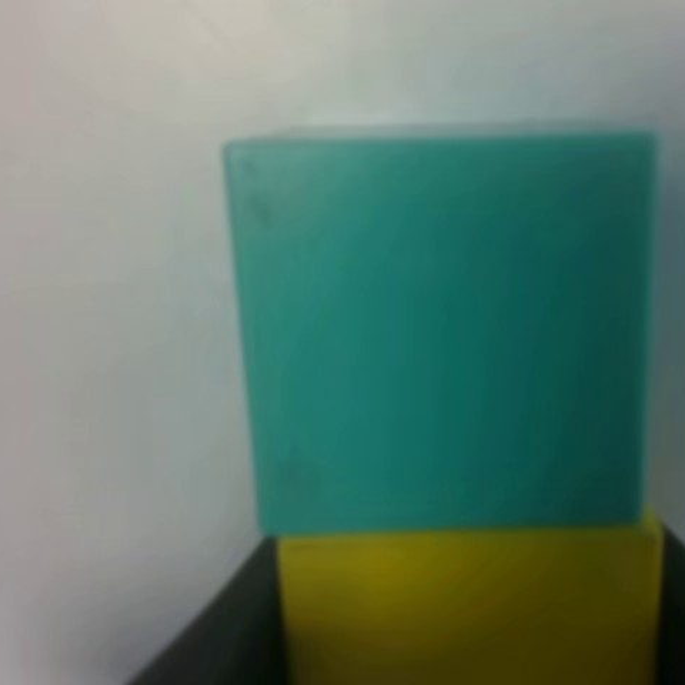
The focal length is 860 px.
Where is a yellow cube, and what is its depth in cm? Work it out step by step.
Position in the image: (471, 600)
Opposite edges: (281, 598), (660, 598)
Size in pixels = 660 - 281 = 379 px
Actual size ≈ 4.3 cm
Depth = focal length * actual size / size in pixels = 860 * 4.3 / 379 = 9.8 cm
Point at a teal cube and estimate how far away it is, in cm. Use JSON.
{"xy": [441, 328], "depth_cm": 8.6}
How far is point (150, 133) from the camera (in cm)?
11.1
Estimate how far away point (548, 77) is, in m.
0.112
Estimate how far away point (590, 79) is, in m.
0.112
